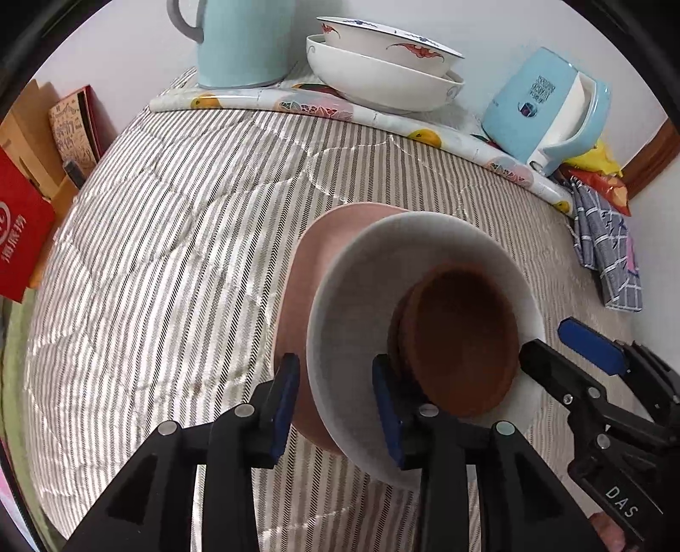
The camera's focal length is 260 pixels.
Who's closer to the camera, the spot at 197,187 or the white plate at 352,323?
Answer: white plate at 352,323
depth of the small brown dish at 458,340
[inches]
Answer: 4.4
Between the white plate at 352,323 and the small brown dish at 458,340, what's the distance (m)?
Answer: 0.052
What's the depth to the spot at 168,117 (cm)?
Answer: 20.7
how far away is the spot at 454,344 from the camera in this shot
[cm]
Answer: 11.0
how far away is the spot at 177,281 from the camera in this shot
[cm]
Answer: 15.7
